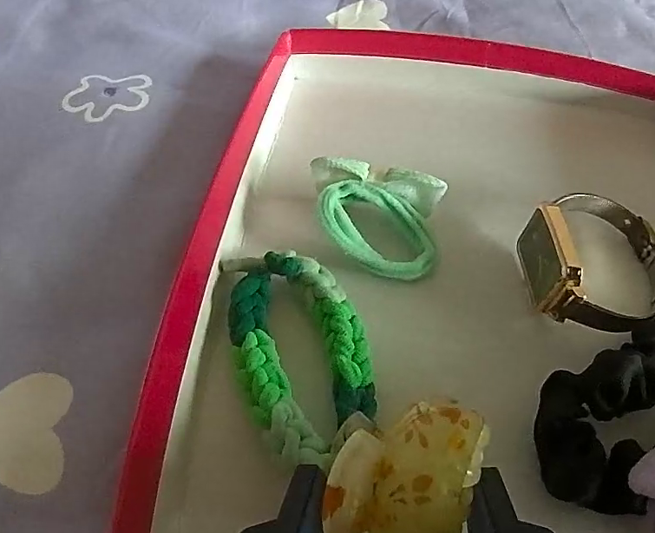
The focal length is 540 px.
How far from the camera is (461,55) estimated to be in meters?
0.237

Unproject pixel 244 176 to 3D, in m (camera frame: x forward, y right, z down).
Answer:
(0.191, -0.030, -0.033)

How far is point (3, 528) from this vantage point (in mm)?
116

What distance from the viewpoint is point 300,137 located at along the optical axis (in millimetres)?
222

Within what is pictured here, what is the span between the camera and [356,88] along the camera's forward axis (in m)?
0.243

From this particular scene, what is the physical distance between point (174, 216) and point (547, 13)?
0.815ft

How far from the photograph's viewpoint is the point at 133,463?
0.374 feet

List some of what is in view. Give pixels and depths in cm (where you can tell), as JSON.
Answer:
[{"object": "mint hair tie", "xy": [378, 227]}, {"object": "red-rimmed box", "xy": [179, 332], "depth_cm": 14.1}, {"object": "green braided band", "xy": [283, 349]}, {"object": "black scrunchie", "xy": [630, 375], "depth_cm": 12.2}, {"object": "gold watch", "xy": [560, 271], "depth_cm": 15.1}]

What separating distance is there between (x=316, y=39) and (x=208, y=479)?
0.649 feet

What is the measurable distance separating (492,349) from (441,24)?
20.5 centimetres

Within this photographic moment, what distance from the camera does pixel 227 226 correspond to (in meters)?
0.177

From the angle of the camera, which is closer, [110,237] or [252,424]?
[252,424]

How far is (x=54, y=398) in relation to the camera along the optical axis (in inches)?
5.56

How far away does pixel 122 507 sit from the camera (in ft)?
0.349

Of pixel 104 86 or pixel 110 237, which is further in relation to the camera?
pixel 104 86

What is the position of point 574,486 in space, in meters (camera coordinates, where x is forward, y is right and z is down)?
(0.117, 0.062, 0.055)

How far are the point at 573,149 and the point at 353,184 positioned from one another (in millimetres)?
108

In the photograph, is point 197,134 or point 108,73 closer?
point 197,134
